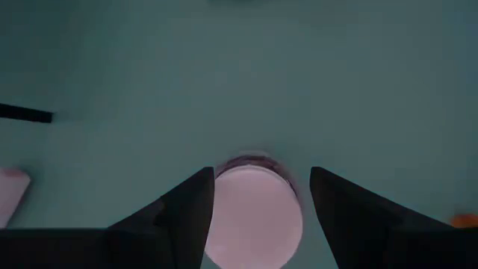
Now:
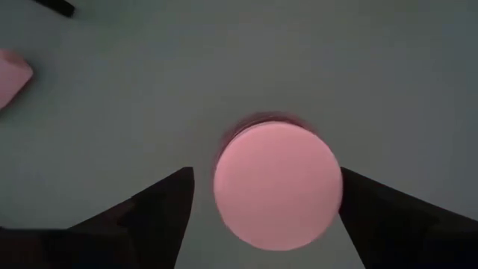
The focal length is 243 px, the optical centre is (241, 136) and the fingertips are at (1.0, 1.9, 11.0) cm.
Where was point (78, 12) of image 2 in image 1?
[55, 116]
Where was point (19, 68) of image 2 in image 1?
[17, 178]
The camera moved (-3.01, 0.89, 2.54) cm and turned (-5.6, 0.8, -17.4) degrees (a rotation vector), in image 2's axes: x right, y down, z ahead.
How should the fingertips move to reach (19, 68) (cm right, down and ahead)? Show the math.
Same point in image 1: (17, 178)
Lens distortion: small
With the camera's turn undone = (17, 178) rotated by (5.6, -0.8, 17.4) degrees = (12, 85)
Shift in y = 85 - 68 = 17 px
Pixels from centre = 85 - 136 = -51 px
Depth = (focal length * move down - pixels from centre * move ahead) / shift = (243 * 0.89 - (-51) * 2.54) / 17 = (216.27 - (-129.54)) / 17 = 345.81 / 17 = 20.3 cm
Right of the camera ≈ -18.8 cm
Down from the camera ≈ -5.8 cm
From the fingertips = (right, down, depth) - fingertips = (-18.8, -5.8, 20.3) - (1.0, 1.9, 11.0) = (-19.8, -7.7, 9.3) cm
Between the fingers? no
